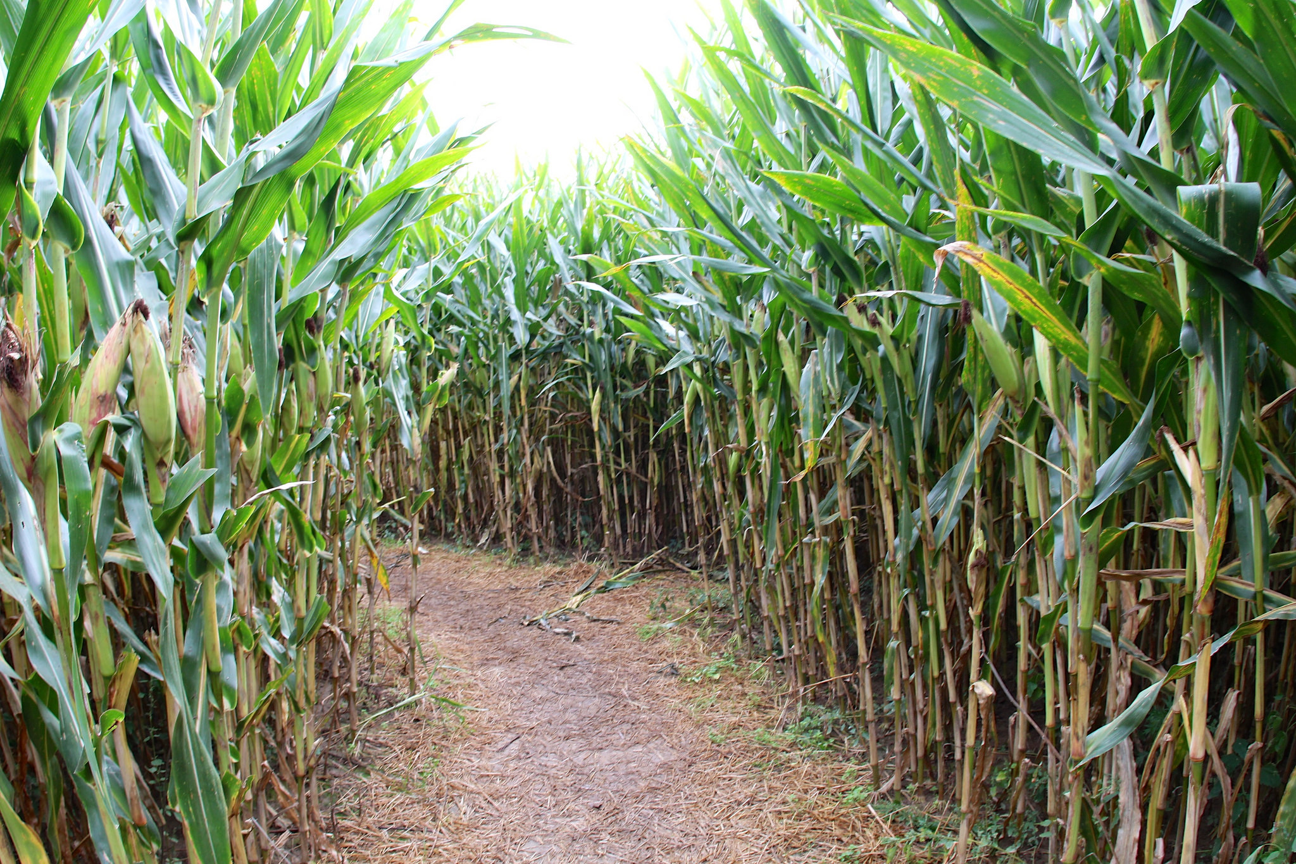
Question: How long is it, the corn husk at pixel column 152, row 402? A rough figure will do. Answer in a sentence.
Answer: I'd put the corn husk at pixel column 152, row 402 at 0.3 meters.

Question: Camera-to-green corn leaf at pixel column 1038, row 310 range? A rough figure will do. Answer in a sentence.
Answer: The green corn leaf at pixel column 1038, row 310 sits about 1.3 meters away.

